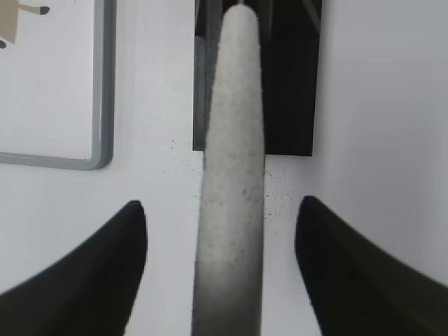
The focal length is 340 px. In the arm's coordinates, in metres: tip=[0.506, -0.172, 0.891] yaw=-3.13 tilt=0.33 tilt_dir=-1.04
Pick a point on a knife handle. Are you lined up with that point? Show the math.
Knife handle: at (231, 182)
Where the gripper would land: (221, 227)
Error right in the picture ≈ 0.007 m
Error up in the picture ≈ 0.023 m
Picture right, in the arm's axes = (cos(yaw), sin(yaw)) = (cos(-3.13), sin(-3.13)) = (-1.000, -0.012)
Picture up, in the arm's axes = (-sin(yaw), cos(yaw)) = (0.012, -1.000)
Move = error right × picture right + error up × picture up = 0.007 × (-1.000, -0.012) + 0.023 × (0.012, -1.000) = (-0.007, -0.023) m
Goal = tip + move = (0.506, -0.172) + (-0.007, -0.023) = (0.499, -0.195) m
Distance to move = √((-0.007)² + (-0.023)²) = 0.024 m
Lined up (within 0.02 m)? 0.024 ≥ 0.02, so no
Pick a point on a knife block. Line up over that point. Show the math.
Knife block: at (291, 78)
Where the gripper would land: (221, 227)
Error right in the picture ≈ 0.028 m
Error up in the picture ≈ 0.060 m
Picture right, in the arm's axes = (cos(yaw), sin(yaw)) = (cos(-3.13), sin(-3.13)) = (-1.000, -0.012)
Picture up, in the arm's axes = (-sin(yaw), cos(yaw)) = (0.012, -1.000)
Move = error right × picture right + error up × picture up = 0.028 × (-1.000, -0.012) + 0.060 × (0.012, -1.000) = (-0.027, -0.060) m
Goal = tip + move = (0.506, -0.172) + (-0.027, -0.060) = (0.479, -0.232) m
Distance to move = √((-0.027)² + (-0.060)²) = 0.066 m
Already lined up (within 0.02 m)? 0.066 ≥ 0.02, so no
